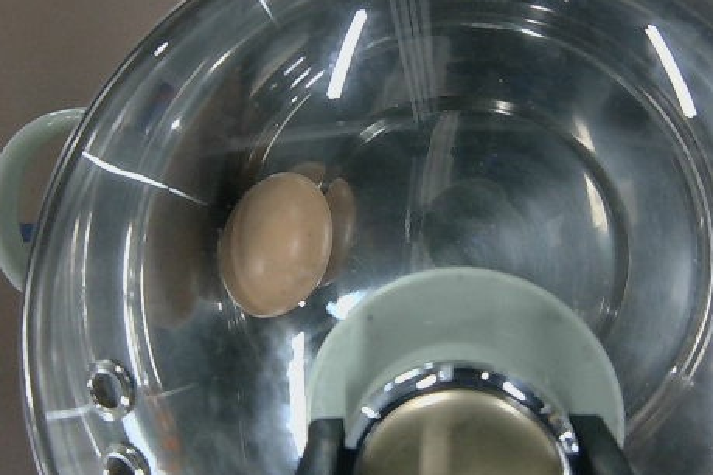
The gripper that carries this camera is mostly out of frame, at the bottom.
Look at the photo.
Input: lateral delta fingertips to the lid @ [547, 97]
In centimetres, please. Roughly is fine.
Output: Around 4 cm right.
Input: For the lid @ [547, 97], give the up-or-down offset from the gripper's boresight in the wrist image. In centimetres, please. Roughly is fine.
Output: Around 9 cm up, I think.
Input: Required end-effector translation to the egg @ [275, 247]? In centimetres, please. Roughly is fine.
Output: Move 6 cm left, 3 cm up and 11 cm forward.
